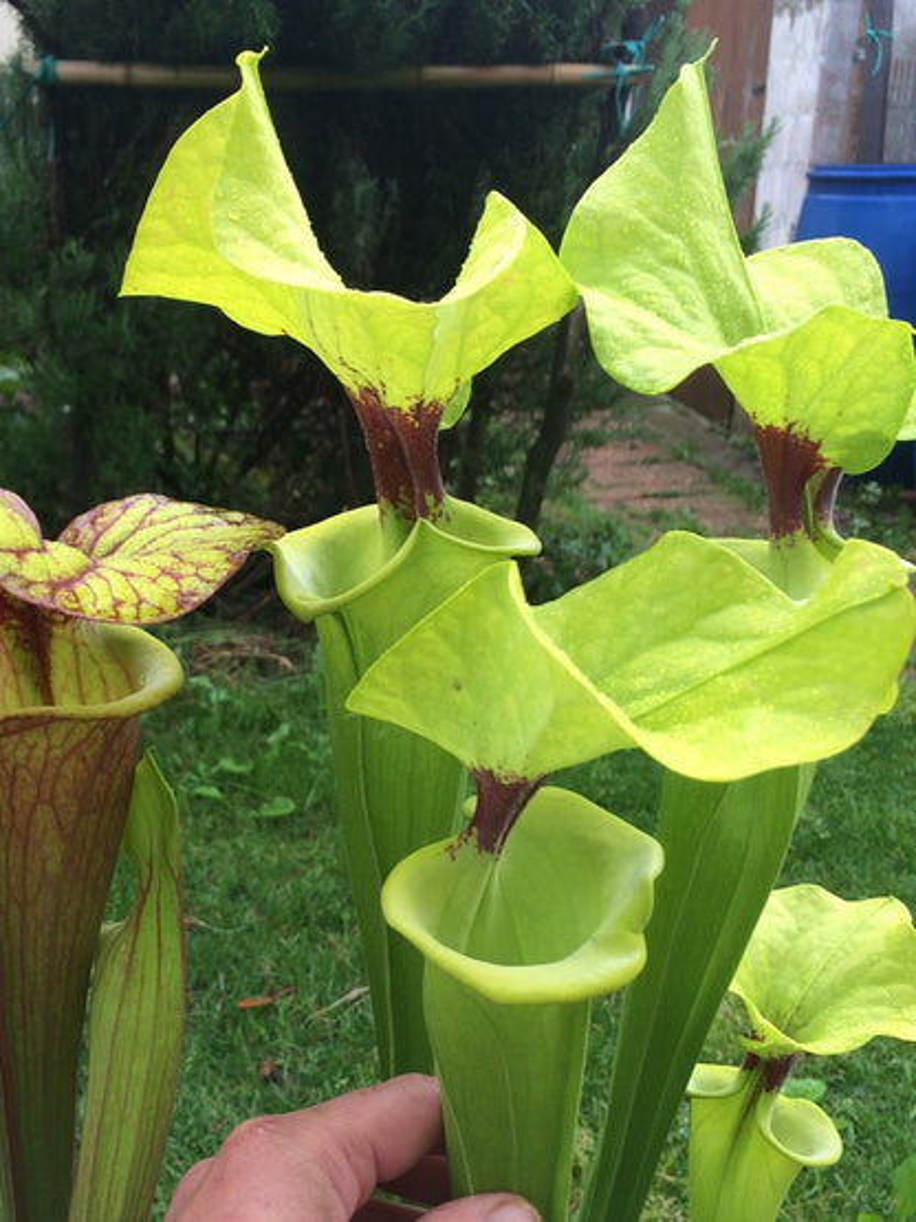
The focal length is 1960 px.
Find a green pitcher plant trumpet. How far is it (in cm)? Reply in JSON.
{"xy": [397, 415], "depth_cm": 64.2}
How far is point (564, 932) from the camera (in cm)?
63.1
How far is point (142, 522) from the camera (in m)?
0.702
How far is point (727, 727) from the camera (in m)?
0.556
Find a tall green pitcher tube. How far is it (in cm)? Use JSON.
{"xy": [371, 749], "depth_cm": 68.6}
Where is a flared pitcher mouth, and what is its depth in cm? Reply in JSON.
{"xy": [533, 903], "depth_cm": 63.5}
